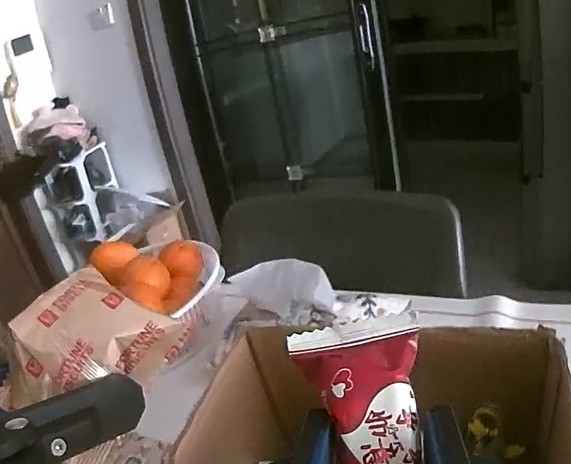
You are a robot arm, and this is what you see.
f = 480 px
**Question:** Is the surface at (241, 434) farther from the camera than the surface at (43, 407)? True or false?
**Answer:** True.

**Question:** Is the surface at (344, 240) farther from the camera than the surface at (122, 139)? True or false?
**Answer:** False.

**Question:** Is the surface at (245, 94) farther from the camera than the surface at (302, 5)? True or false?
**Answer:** True.

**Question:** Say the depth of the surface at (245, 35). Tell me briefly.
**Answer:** Roughly 5.1 feet.

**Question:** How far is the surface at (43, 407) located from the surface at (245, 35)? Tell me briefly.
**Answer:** Looks like 5.3 feet.

